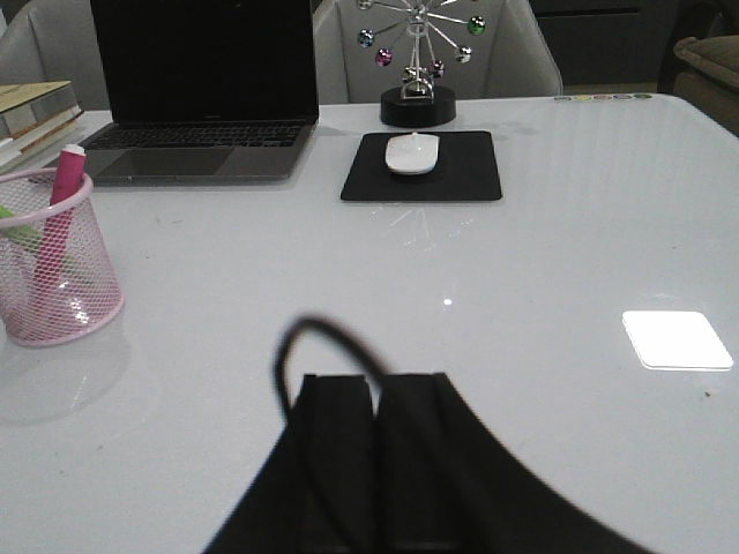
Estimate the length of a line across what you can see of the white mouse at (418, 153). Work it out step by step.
True size ≈ 5.6 cm
Edge pixels: (386, 153), (437, 153)
Size in the image = 437 − 386 = 51 px
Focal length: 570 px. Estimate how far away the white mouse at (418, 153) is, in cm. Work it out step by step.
Depth = focal length × true size ÷ size in the image = 570 × 5.6 ÷ 51 = 62.6 cm
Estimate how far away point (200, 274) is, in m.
0.475
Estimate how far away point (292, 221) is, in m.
0.549
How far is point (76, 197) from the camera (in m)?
0.377
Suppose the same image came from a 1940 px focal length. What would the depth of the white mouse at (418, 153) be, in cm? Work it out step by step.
Depth = focal length × true size ÷ size in the image = 1940 × 5.6 ÷ 51 = 213.0 cm
